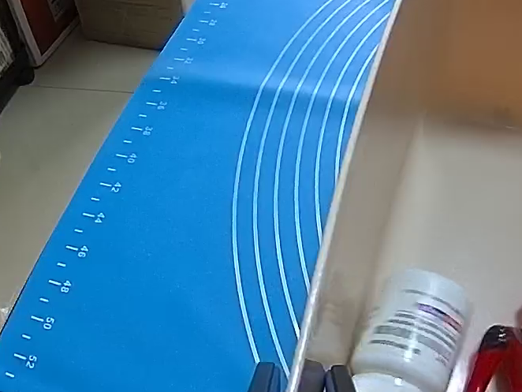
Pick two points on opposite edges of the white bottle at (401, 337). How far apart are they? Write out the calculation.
Physical size ≈ 3.5 cm
Edges: (367, 325), (457, 359)
Size in pixels = √((457 − 367)² + (359 − 325)²) = 96 px
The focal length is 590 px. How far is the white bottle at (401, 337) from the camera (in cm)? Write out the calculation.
Distance = focal length × physical size ÷ size in pixels = 590 × 3.5 ÷ 96 = 21.5 cm
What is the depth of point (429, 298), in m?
0.206
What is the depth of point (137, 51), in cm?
102.6
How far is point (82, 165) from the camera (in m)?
0.882
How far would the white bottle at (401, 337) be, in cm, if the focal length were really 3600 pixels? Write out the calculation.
Distance = focal length × physical size ÷ size in pixels = 3600 × 3.5 ÷ 96 = 131.2 cm
